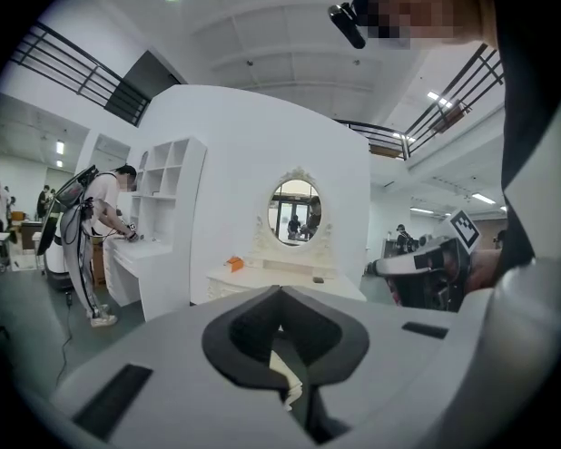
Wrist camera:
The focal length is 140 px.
Prompt: Depth reading at the point at column 221, row 149?
Response: 1.28 m

Prompt: What's the range from the camera to the point at column 213, row 131?
Response: 1.31 m

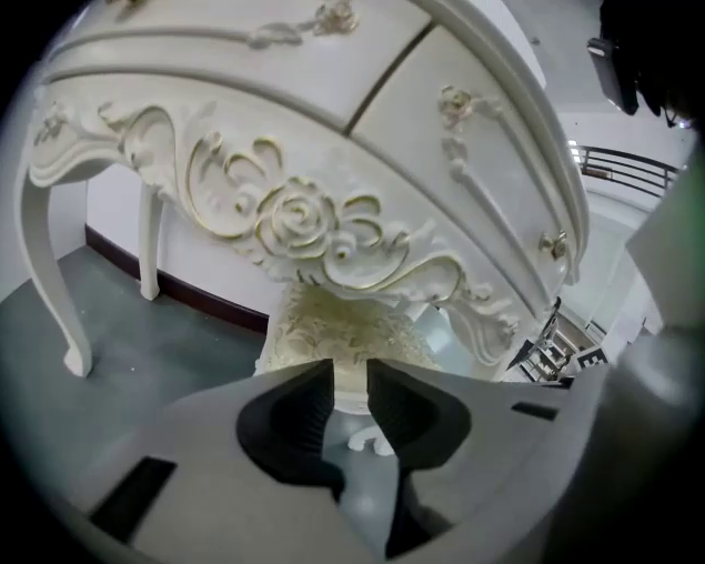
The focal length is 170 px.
Prompt: Depth reading at the point at column 455, row 399?
Response: 0.05 m

Prompt: What's the range from the camera to the point at column 228, row 301?
Response: 0.59 m

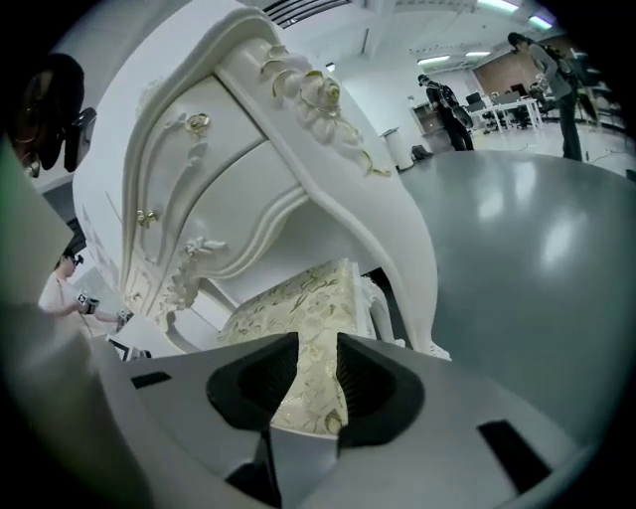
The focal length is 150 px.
Prompt: Depth reading at the point at column 270, row 376?
Response: 0.07 m

Prompt: What's the range from the camera to the point at column 225, row 353?
Response: 0.06 m

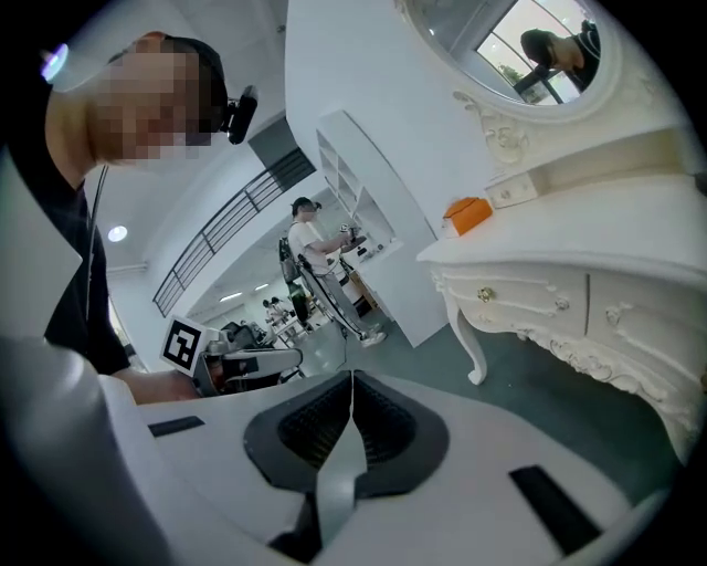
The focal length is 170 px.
Prompt: Depth reading at the point at column 434, row 374?
Response: 0.93 m

Prompt: What's the range from the camera to the point at column 203, row 275?
Response: 3.08 m

